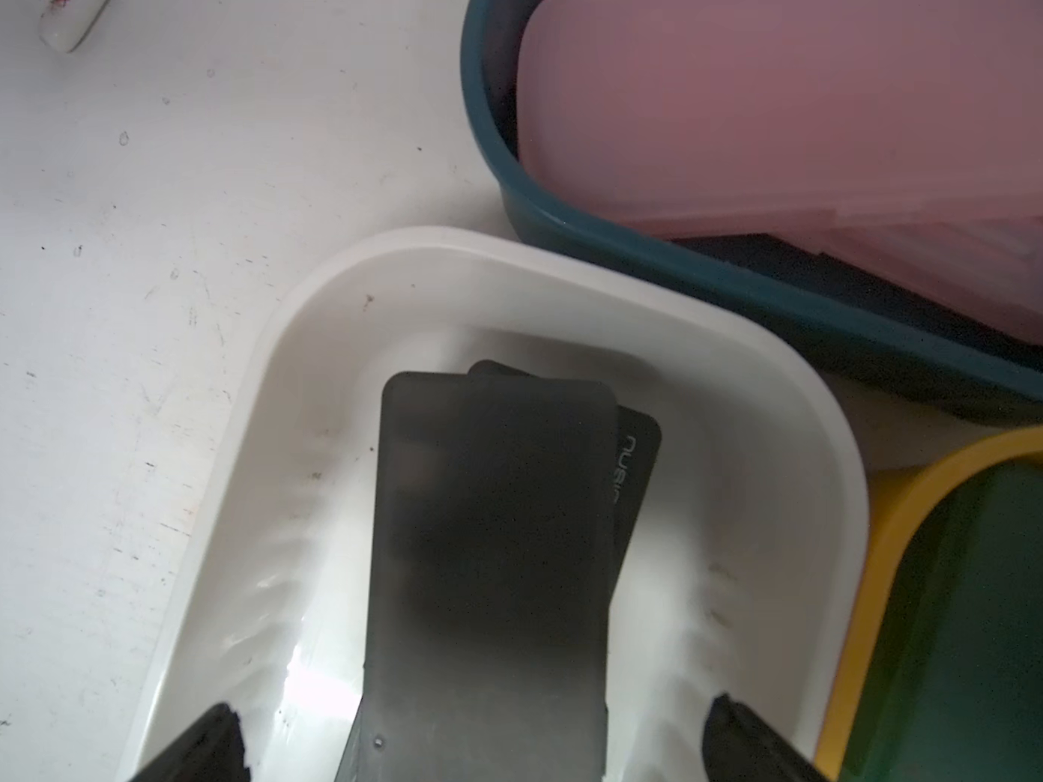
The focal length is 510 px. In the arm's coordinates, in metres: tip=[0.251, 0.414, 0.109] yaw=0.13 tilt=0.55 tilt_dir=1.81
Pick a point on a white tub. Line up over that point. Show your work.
White tub: pixel (733, 638)
Where the gripper would land: (484, 655)
Error right in the picture ≈ 0.077 m
Error up in the picture ≈ -0.002 m
Picture right, in the arm's axes = (cos(yaw), sin(yaw)) = (cos(0.13), sin(0.13)) = (0.992, 0.130)
Picture up, in the arm's axes = (-sin(yaw), cos(yaw)) = (-0.130, 0.992)
Move = error right · picture right + error up · picture up = 0.077 · (0.992, 0.130) + (-0.002) · (-0.130, 0.992) = (0.077, 0.008) m
Target = tip + move = (0.251, 0.414) + (0.077, 0.008) = (0.328, 0.422) m
Distance to move = √(0.077² + 0.008²) = 0.077 m
Lined up already (within 0.02 m)? 0.077 ≥ 0.02, so no
